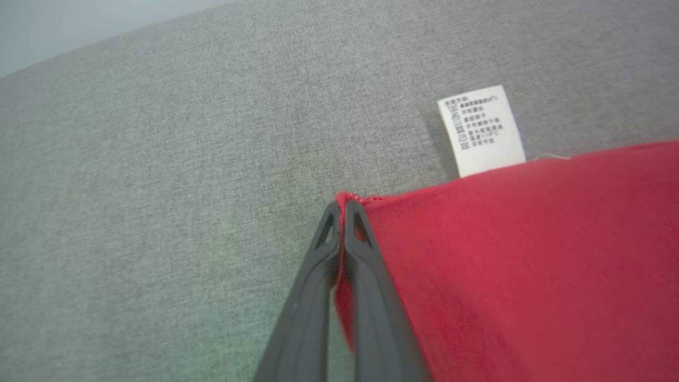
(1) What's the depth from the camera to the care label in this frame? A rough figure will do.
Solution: 4 inches
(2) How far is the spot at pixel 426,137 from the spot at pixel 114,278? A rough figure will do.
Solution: 6 inches
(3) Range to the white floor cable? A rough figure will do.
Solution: not in the image
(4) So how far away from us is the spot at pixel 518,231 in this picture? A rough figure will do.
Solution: 4 inches
